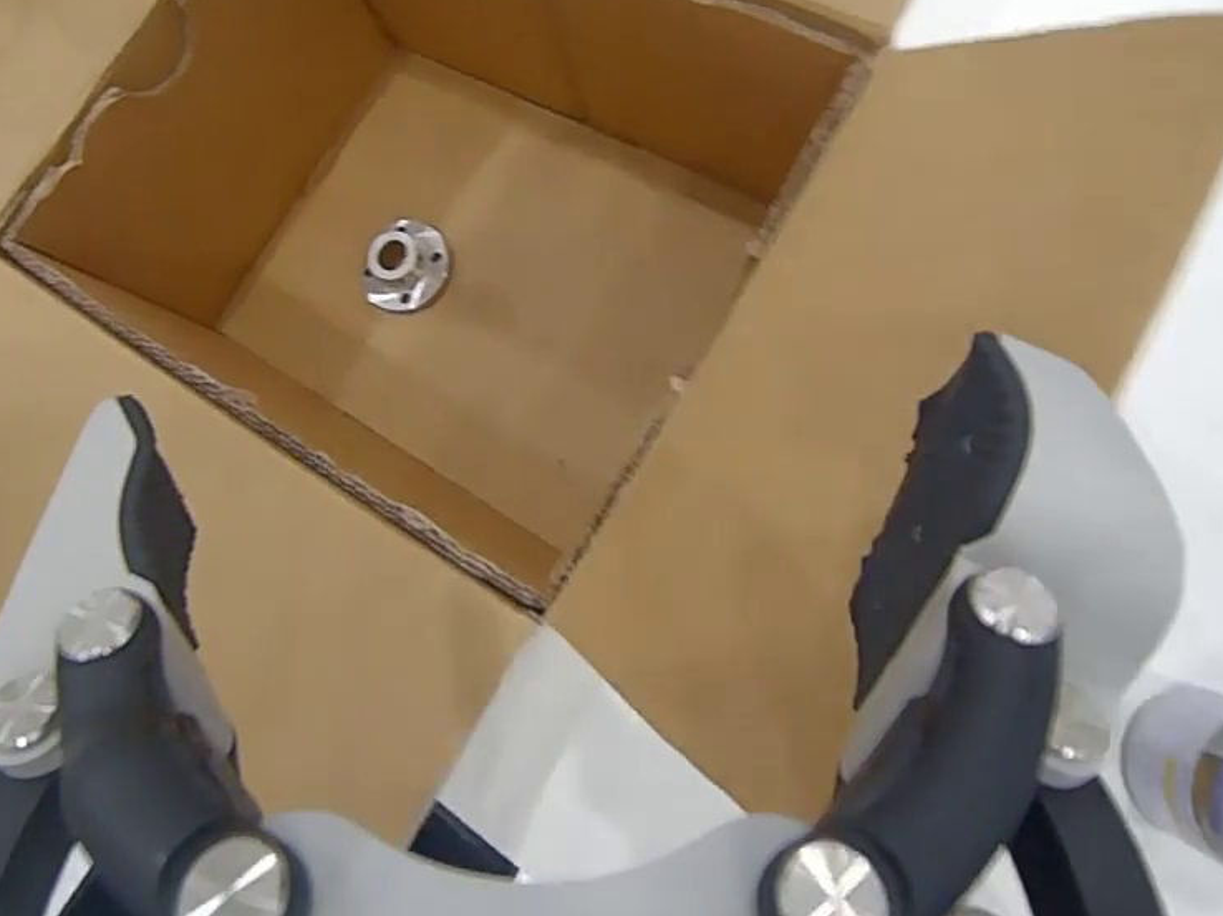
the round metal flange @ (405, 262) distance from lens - 45 cm
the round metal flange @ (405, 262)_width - 5 cm
